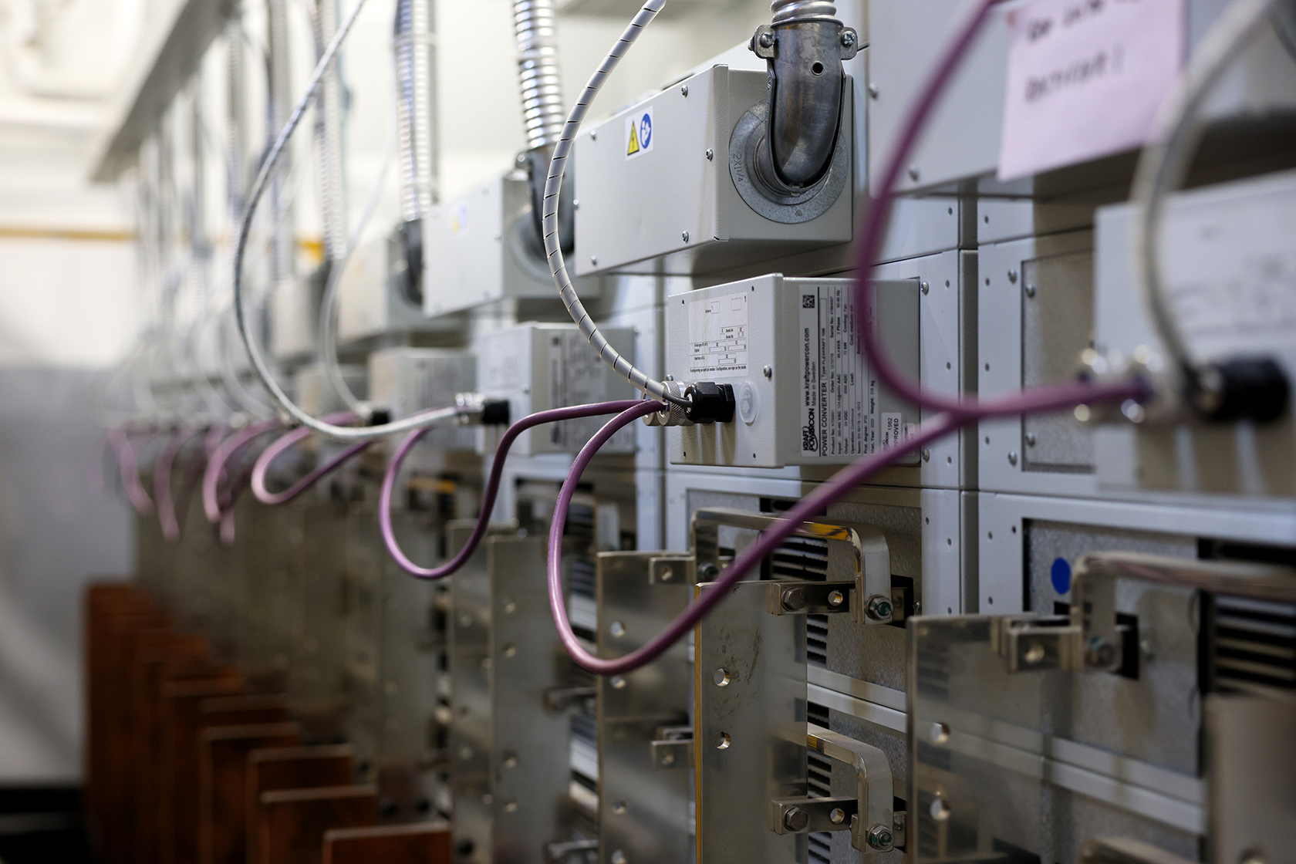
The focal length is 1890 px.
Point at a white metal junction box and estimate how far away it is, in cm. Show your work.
Position in the image: (690, 184)
Edge pixels: (575, 194), (850, 171)
Size in pixels = √((850 - 575)² + (194 - 171)²) = 276 px
Real size ≈ 20.6 cm
Distance = focal length × real size / size in pixels = 1890 × 20.6 / 276 = 141.1 cm
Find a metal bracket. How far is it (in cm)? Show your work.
Position in the image: (819, 530)
Edge pixels: (697, 512), (889, 579)
Size in pixels = √((889 - 697)² + (579 - 512)²) = 203 px
Real size ≈ 15.2 cm
Distance = focal length × real size / size in pixels = 1890 × 15.2 / 203 = 141.5 cm
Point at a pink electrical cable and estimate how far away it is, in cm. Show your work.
Position in the image: (490, 482)
Edge pixels: (384, 545), (659, 402)
Size in pixels = √((659 - 384)² + (545 - 402)²) = 310 px
Real size ≈ 26.7 cm
Distance = focal length × real size / size in pixels = 1890 × 26.7 / 310 = 162.8 cm
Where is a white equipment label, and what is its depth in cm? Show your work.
Position in the image: (835, 377)
Edge pixels: (823, 285), (844, 455)
Size in pixels = √((844 - 823)² + (455 - 285)²) = 171 px
Real size ≈ 12.2 cm
Distance = focal length × real size / size in pixels = 1890 × 12.2 / 171 = 134.8 cm
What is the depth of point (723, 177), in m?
1.351
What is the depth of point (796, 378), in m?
1.329
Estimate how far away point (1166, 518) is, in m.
1.191
